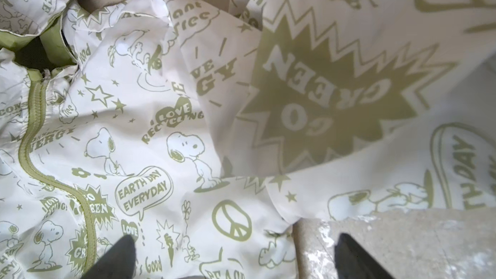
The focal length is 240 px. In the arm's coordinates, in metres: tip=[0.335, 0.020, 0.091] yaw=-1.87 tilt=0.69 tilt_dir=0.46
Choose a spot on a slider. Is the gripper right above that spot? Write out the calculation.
Slider: at (46, 72)
Going straight down, the gripper lands at: (281, 204)
Offset right in the picture ≈ -0.252 m
Offset up in the picture ≈ 0.092 m
Picture right, in the arm's axes = (cos(yaw), sin(yaw)) = (cos(-1.87), sin(-1.87)) = (-0.295, -0.956)
Picture up, in the arm's axes = (-sin(yaw), cos(yaw)) = (0.956, -0.295)
Move = offset right * picture right + offset up * picture up = -0.252 * (-0.295, -0.956) + 0.092 * (0.956, -0.295) = (0.162, 0.214) m
New position = tip + move = (0.335, 0.020) + (0.162, 0.214) = (0.497, 0.234) m
Length of the move = sqrt(0.162^2 + 0.214^2) = 0.268 m
Lined up (within 0.02 m)? 0.268 >= 0.02, so no
